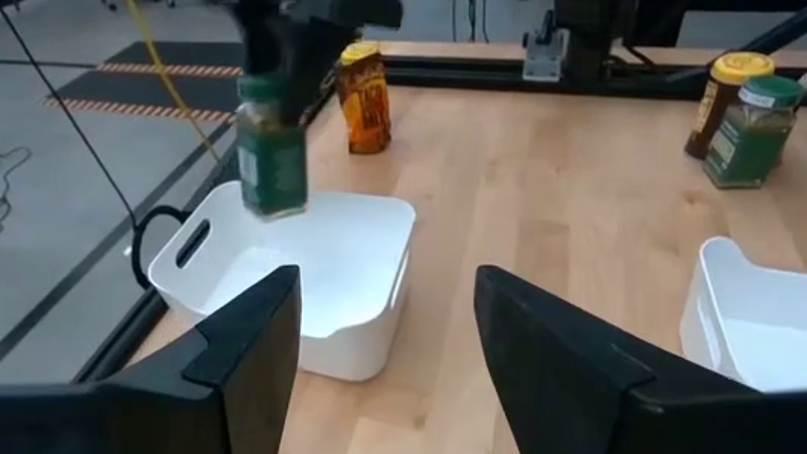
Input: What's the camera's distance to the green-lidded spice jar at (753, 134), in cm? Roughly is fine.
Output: 46 centimeters.
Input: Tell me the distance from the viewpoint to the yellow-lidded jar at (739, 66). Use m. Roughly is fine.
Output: 0.48 meters.
